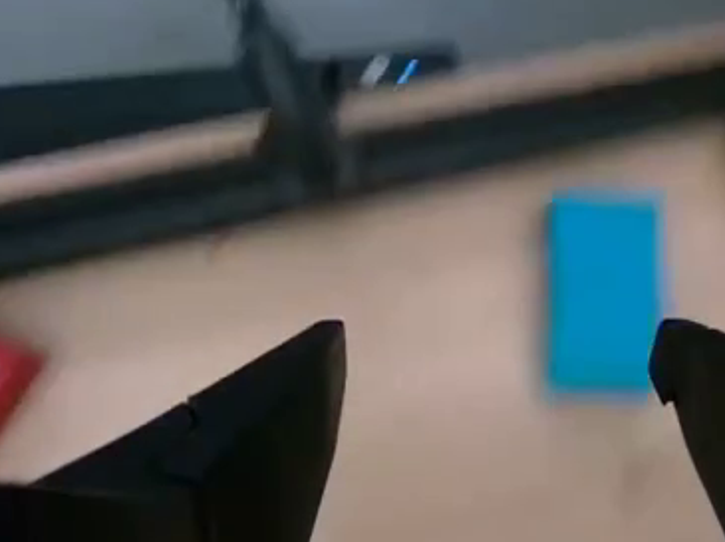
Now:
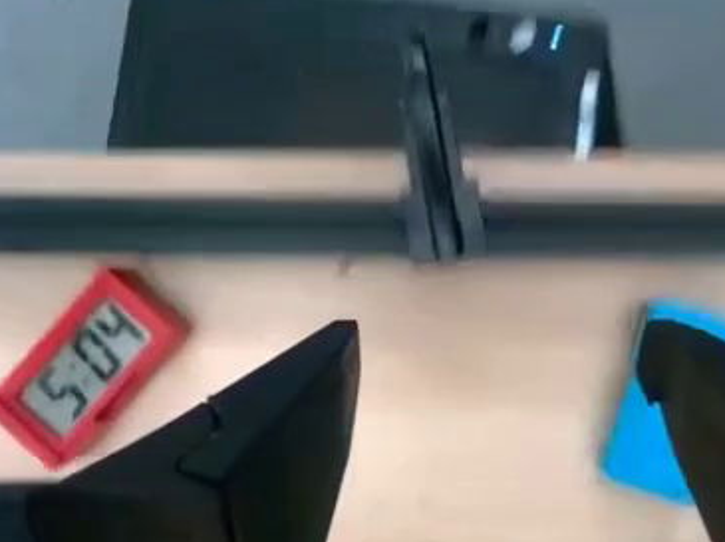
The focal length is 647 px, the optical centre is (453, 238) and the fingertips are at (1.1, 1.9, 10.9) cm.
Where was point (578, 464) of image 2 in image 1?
[524, 377]
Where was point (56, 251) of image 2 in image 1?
out of view
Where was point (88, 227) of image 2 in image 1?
out of view
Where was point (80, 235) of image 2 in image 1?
out of view
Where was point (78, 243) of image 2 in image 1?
out of view
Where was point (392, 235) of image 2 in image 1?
[258, 193]
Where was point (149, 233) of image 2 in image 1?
out of view
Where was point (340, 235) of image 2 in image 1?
[201, 205]
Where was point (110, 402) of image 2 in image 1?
out of view
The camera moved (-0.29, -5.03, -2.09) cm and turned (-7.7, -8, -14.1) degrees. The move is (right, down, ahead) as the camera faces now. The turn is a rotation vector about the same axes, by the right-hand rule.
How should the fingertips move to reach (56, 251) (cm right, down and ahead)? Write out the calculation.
Match in image 1: out of view, so can't triangulate
Estimated depth ≈ 22.0 cm
Right of the camera = (x - centre x) · depth / focal length = (56 - 453) · 22.0 / 647 = -13.5 cm
Down from the camera = (y - centre y) · depth / focal length = (251 - 238) · 22.0 / 647 = 0.4 cm
Offset = (right, down, depth) - fingertips = (-13.5, 0.4, 22.0) - (1.1, 1.9, 10.9) = (-14.6, -1.5, 11.1) cm
Between the fingers? no
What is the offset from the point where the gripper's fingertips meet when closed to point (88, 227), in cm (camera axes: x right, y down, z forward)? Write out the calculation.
Match in image 1: out of view, so can't triangulate
Estimated depth ≈ 22.0 cm
Right of the camera = (x - centre x) · depth / focal length = (88 - 453) · 22.0 / 647 = -12.4 cm
Down from the camera = (y - centre y) · depth / focal length = (227 - 238) · 22.0 / 647 = -0.4 cm
Offset = (right, down, depth) - fingertips = (-12.4, -0.4, 22.0) - (1.1, 1.9, 10.9) = (-13.5, -2.3, 11.1) cm
Between the fingers? no
